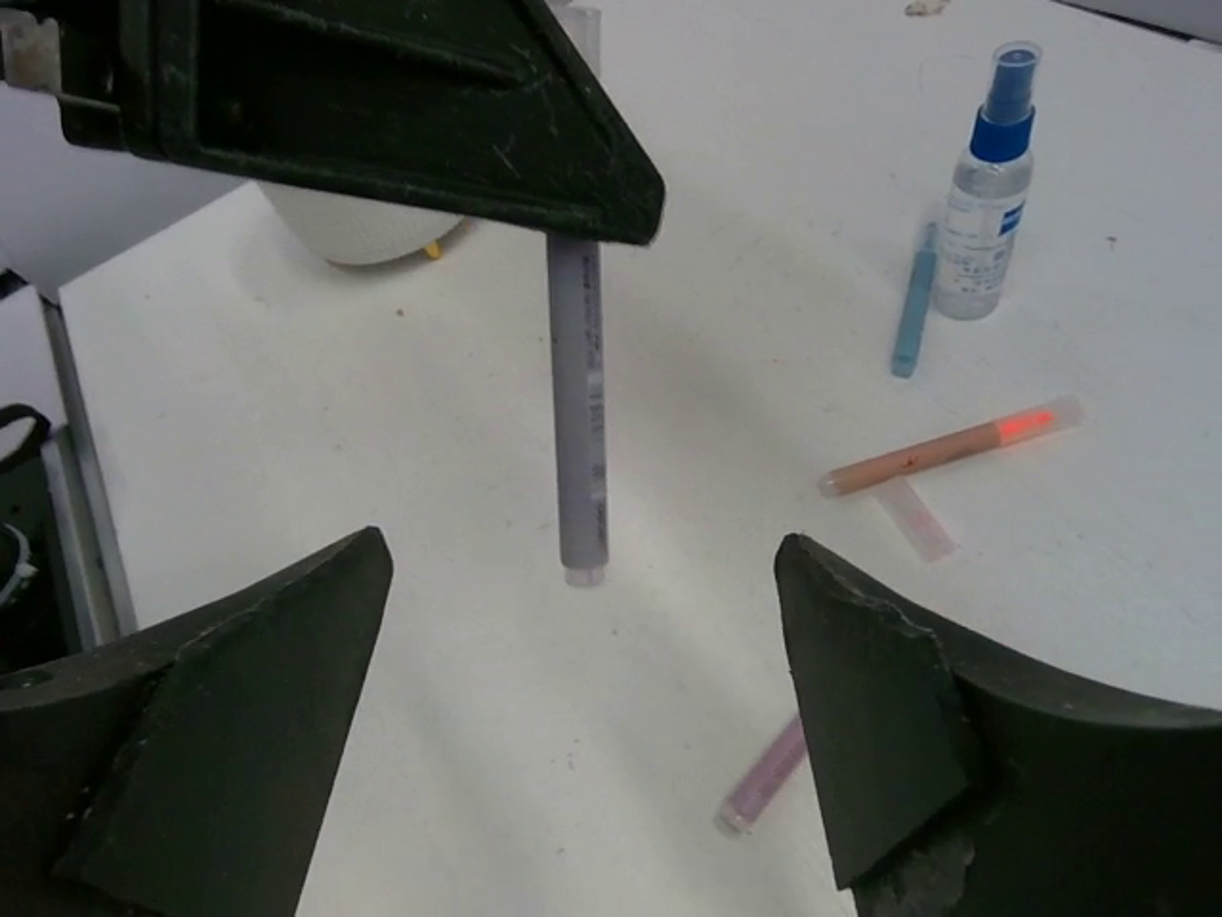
Q: Checking: how far is the blue-capped bottle near (x=986, y=201) from my camera right now (mm)? Answer in JSON.
A: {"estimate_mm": 323}
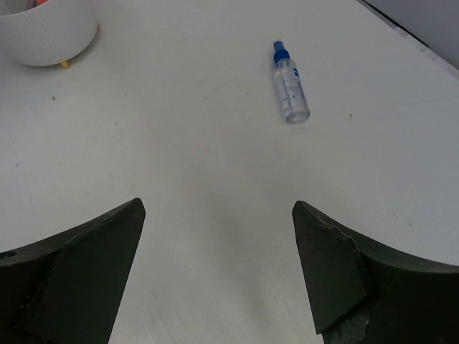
Q: Checking: how far is the bottle near (x=295, y=109) from my camera right now (mm)? Answer in JSON.
A: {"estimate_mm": 344}
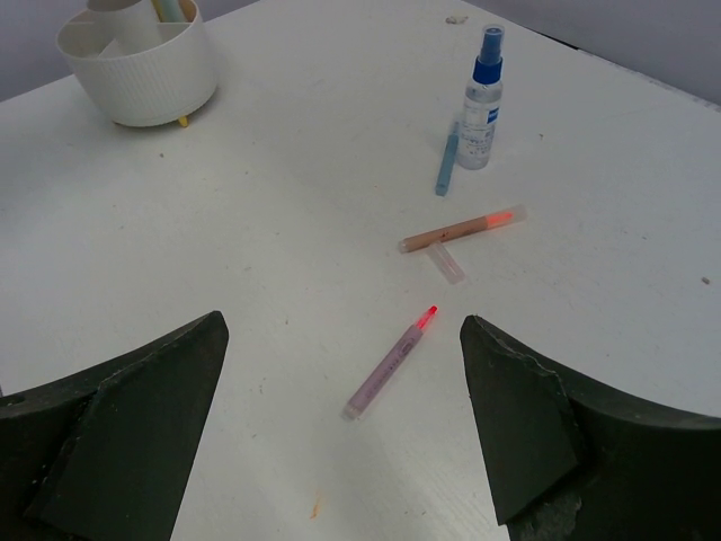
Q: Checking: how far is the round white divided container near (x=151, y=87) from my camera right now (mm)? Answer in JSON.
A: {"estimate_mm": 453}
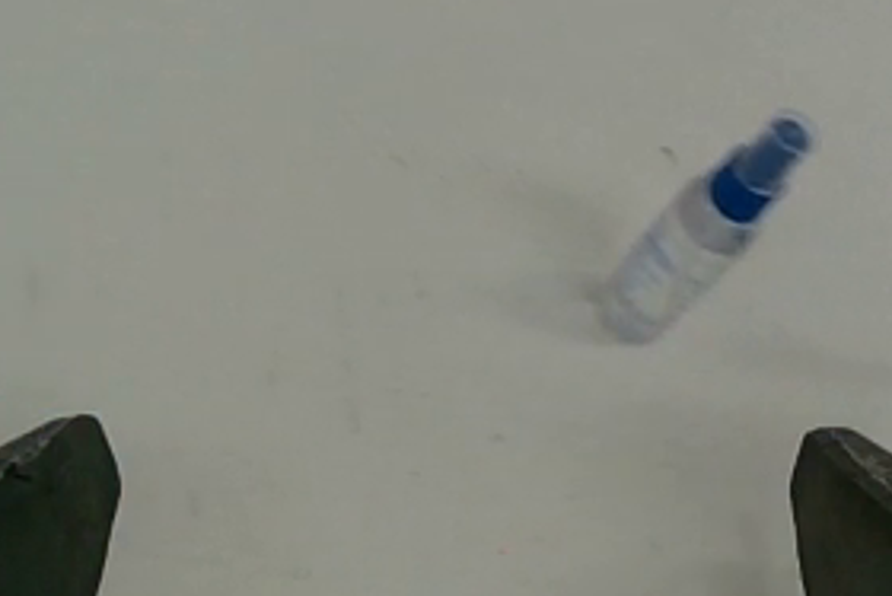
Q: Checking: how far is the blue-capped bottle near (x=702, y=227) from my camera right now (mm)? Answer in JSON.
A: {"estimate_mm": 434}
